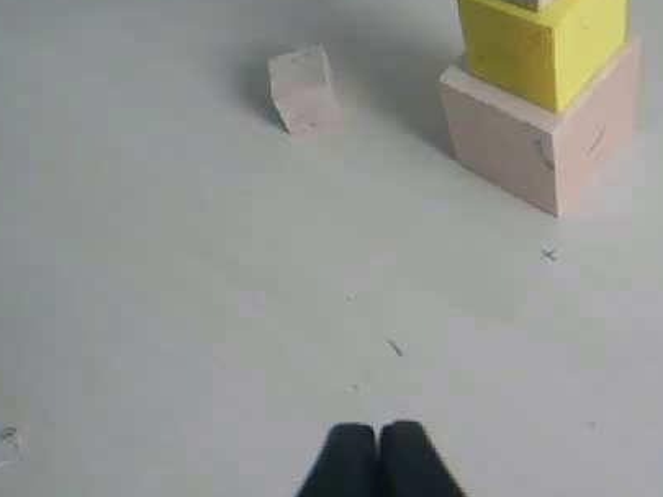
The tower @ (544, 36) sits 38.3 centimetres from the camera.
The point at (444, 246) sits 50.1 centimetres from the camera.
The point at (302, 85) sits 56.5 centimetres from the camera.
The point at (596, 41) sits 40.9 centimetres from the camera.
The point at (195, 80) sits 64.7 centimetres from the camera.
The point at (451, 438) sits 43.3 centimetres from the camera.
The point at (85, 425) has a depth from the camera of 50.4 centimetres.
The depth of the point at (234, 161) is 58.9 centimetres.
